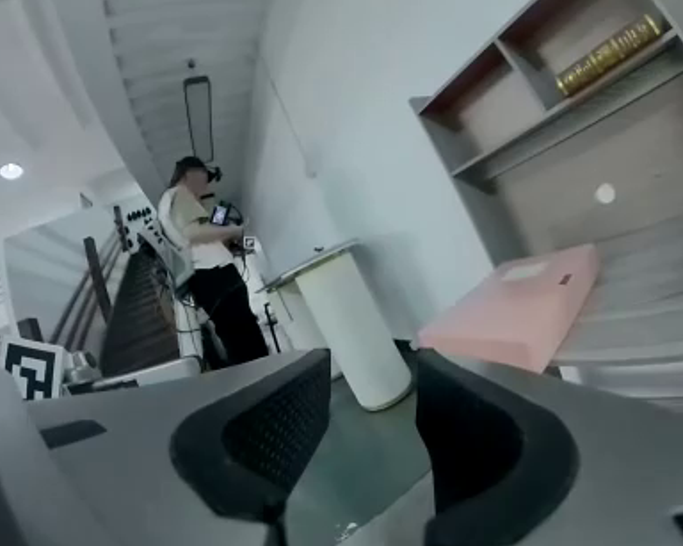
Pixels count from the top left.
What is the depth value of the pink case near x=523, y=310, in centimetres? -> 36.4 cm
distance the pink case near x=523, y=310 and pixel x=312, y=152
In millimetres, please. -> 1618 mm
